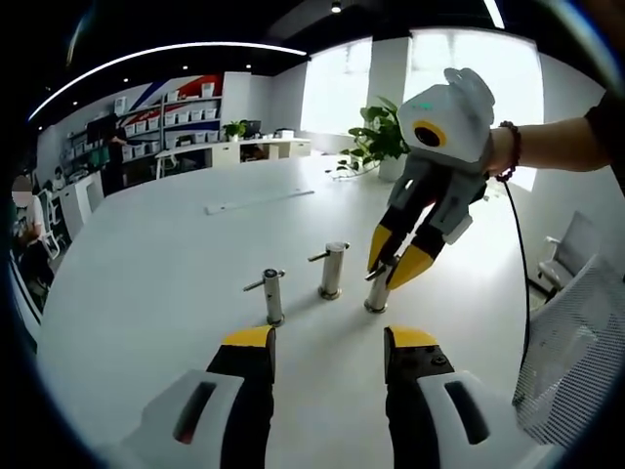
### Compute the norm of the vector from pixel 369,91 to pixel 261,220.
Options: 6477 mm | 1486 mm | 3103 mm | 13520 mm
3103 mm

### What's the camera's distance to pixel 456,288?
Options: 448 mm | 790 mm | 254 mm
254 mm

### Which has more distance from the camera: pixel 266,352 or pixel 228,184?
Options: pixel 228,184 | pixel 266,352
pixel 228,184

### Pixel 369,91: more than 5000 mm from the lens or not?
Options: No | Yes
No

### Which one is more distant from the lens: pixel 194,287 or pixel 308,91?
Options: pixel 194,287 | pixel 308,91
pixel 308,91

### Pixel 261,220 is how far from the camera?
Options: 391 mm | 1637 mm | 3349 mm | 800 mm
391 mm

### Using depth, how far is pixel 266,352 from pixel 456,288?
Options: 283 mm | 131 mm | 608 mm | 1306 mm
283 mm

